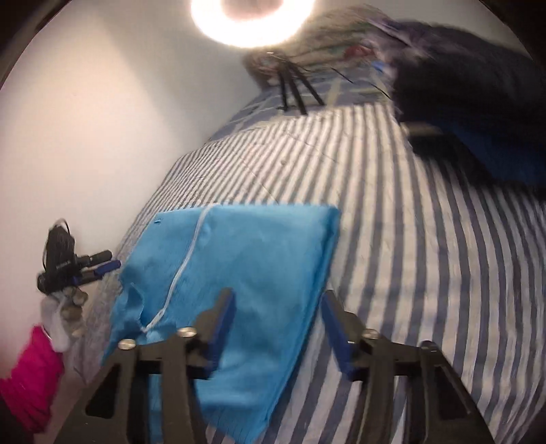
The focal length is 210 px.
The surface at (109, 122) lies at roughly 40.1 centimeters from the camera.
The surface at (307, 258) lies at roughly 18.0 centimeters from the camera.
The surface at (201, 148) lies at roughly 58.3 centimeters from the camera.
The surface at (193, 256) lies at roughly 24.5 centimeters from the camera.
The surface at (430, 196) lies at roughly 17.6 centimeters from the camera.
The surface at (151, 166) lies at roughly 55.2 centimeters from the camera.
